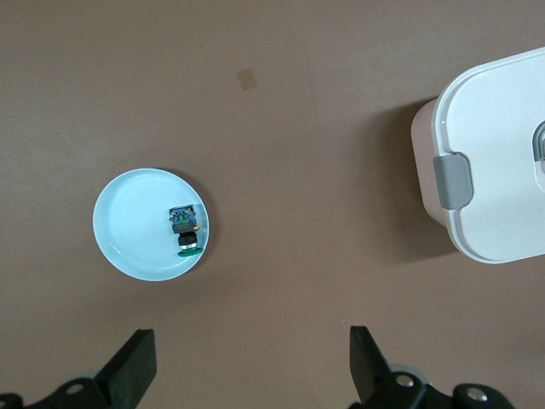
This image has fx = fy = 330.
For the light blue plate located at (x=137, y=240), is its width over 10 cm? Yes
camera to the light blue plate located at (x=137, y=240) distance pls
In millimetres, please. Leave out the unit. 544
